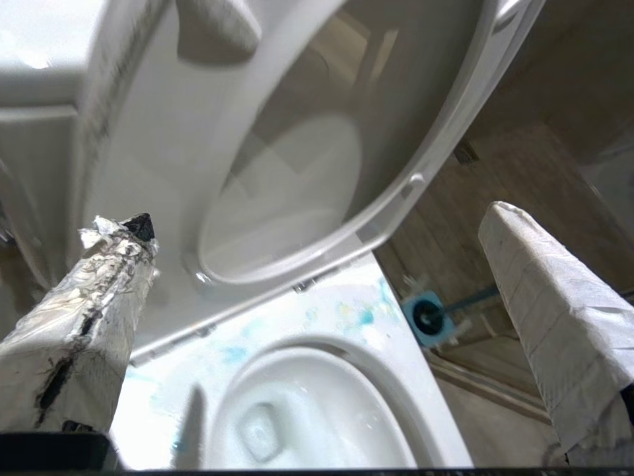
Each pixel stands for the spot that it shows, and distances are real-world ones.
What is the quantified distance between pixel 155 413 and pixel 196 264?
189mm

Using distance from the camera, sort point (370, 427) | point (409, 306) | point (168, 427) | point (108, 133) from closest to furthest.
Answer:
point (108, 133)
point (168, 427)
point (370, 427)
point (409, 306)

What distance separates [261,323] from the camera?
0.538 metres

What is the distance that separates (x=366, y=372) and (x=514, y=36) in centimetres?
45.6

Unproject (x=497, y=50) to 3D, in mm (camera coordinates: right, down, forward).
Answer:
(138, -144, 345)

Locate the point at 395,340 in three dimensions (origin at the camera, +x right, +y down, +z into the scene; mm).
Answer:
(108, 144, 611)

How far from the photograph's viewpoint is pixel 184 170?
0.891 ft

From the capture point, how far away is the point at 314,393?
0.663 m

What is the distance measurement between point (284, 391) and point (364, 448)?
0.144m

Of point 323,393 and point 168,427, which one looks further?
point 323,393

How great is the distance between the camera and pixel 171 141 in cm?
24.8

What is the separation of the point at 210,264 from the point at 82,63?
221 millimetres

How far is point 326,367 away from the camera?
630mm

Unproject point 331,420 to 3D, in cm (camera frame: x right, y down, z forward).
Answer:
(2.1, 28.1, 65.8)

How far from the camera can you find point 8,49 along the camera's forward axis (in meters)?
0.202

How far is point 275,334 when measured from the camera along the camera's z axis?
543 millimetres

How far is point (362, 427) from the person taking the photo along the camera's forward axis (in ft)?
2.095

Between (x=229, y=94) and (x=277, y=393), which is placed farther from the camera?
(x=277, y=393)

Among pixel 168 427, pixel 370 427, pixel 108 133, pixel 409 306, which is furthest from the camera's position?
pixel 409 306

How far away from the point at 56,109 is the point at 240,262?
0.252 metres

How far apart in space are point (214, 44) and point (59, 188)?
0.489ft

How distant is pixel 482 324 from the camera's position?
34.52 inches

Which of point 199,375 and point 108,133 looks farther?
point 199,375
